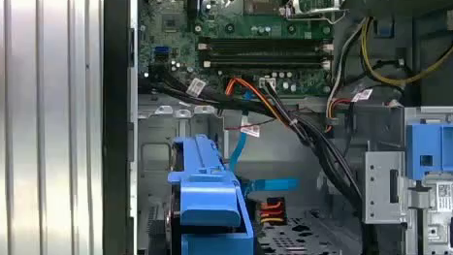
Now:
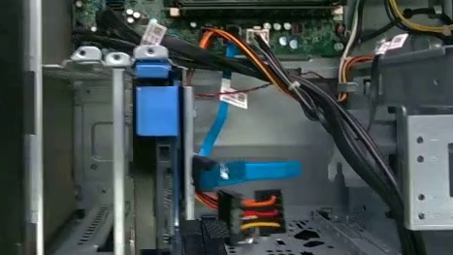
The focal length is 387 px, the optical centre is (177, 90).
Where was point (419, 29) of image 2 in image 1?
[384, 81]
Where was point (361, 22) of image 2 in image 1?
[344, 71]
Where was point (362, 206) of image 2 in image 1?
[341, 207]
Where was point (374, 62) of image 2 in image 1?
[350, 107]
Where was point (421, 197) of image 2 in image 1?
[372, 203]
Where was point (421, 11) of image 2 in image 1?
[389, 62]
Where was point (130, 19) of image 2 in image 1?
[173, 68]
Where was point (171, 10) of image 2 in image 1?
[204, 62]
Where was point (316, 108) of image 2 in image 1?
[308, 137]
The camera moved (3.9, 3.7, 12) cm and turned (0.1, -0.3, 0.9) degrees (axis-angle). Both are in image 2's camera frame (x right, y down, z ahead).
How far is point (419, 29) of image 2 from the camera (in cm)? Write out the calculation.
Same point in image 1: (384, 81)
Lens distortion: small
With the camera's turn undone = (384, 81) rotated by (-0.1, 0.3, -0.9) degrees = (386, 78)
Parallax in y = 78 - 29 = 49 px
Pixels from centre = 78 - 90 = -12 px
Depth = (focal length · move down - pixels from centre · move ahead) / parallax = (387 · 3.7 - (-12) · 12) / 49 = (1431.9 - (-144)) / 49 = 1575.9 / 49 = 32.2 cm
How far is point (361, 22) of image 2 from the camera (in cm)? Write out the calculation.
Same point in image 1: (344, 71)
Lens distortion: small
With the camera's turn undone = (344, 71) rotated by (-0.1, 0.3, -0.9) degrees = (346, 69)
Parallax in y = 69 - 22 = 47 px
Pixels from centre = 69 - 90 = -21 px
Depth = (focal length · move down - pixels from centre · move ahead) / parallax = (387 · 3.7 - (-21) · 12) / 47 = (1431.9 - (-252)) / 47 = 1683.9 / 47 = 35.8 cm
